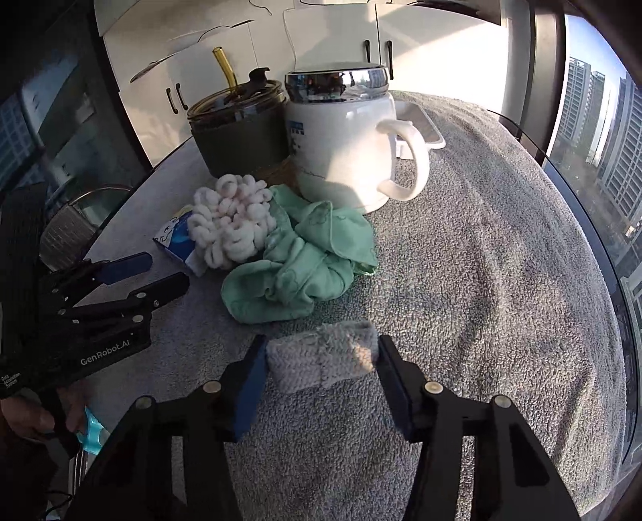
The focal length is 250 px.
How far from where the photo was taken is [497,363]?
0.11 meters

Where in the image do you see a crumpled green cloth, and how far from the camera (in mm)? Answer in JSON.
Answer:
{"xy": [297, 264], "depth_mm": 121}

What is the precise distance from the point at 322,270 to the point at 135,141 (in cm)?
136.8

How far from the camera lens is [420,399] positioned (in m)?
0.07

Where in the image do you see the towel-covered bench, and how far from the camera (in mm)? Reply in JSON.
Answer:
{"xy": [501, 280], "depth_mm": 146}

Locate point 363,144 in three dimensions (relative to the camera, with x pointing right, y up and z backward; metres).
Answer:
(0.028, 0.091, -0.147)

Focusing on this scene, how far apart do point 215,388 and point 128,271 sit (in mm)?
172

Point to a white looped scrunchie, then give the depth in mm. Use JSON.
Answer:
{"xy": [230, 224], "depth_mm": 145}

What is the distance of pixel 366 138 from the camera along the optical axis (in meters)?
0.14

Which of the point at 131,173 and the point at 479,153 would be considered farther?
the point at 131,173

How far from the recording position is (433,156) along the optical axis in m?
0.25

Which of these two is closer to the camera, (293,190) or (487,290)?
(487,290)

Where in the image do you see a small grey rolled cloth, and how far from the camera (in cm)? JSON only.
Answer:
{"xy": [323, 356], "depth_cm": 9.9}

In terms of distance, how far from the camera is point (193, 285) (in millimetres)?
180

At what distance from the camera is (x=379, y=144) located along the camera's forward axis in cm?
15.0

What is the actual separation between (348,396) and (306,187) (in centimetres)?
15.7

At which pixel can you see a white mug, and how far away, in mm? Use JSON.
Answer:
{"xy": [341, 148], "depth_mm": 150}

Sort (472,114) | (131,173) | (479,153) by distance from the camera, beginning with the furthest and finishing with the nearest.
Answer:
1. (131,173)
2. (472,114)
3. (479,153)

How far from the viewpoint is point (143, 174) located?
0.99 meters

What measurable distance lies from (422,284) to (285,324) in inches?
3.68

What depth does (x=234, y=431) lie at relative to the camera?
6.0cm

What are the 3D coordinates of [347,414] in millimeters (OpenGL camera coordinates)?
(14, -72, -115)
